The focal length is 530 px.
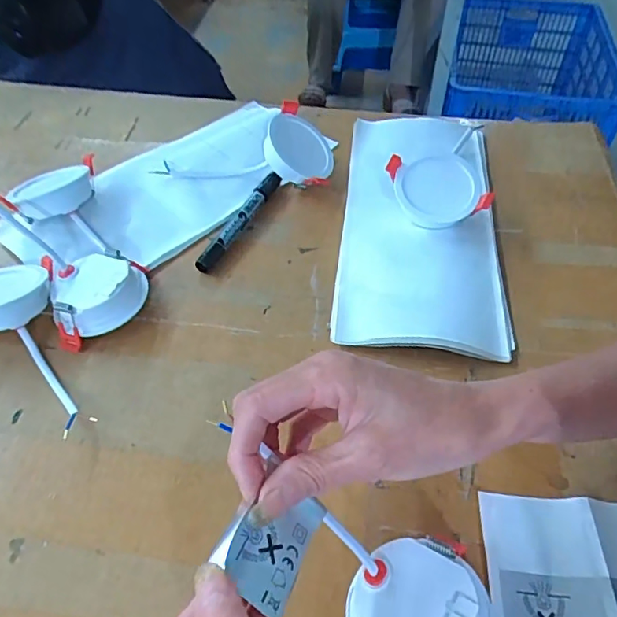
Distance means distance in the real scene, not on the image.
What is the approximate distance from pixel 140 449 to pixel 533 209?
1.326 feet

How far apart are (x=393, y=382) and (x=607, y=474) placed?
18.4cm

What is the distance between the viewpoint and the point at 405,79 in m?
1.823

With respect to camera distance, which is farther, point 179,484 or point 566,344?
point 566,344

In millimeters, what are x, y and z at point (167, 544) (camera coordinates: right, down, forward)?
(-81, 136, 305)

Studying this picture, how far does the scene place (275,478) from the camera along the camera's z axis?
0.764 ft

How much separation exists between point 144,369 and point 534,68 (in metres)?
2.214

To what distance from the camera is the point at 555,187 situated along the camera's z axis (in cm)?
52.1

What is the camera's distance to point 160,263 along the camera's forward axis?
0.453 meters

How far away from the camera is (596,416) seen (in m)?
0.282

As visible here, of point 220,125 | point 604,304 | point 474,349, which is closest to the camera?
point 474,349

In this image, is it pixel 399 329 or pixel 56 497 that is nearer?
pixel 56 497

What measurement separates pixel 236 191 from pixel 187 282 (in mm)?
118

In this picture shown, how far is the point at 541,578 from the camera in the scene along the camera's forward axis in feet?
0.960

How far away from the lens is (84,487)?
0.325 m

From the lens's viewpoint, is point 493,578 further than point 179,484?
No

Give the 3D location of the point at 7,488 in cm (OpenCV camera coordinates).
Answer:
(-18.4, 11.0, 32.5)

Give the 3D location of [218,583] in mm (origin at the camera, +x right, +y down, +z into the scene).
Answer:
(-35, 106, 204)

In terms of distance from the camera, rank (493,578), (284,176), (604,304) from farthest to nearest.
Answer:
(284,176)
(604,304)
(493,578)

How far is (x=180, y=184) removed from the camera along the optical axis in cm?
50.8

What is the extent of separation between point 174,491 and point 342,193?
12.51 inches

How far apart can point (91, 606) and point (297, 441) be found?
141 millimetres

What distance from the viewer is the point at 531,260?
0.455 metres
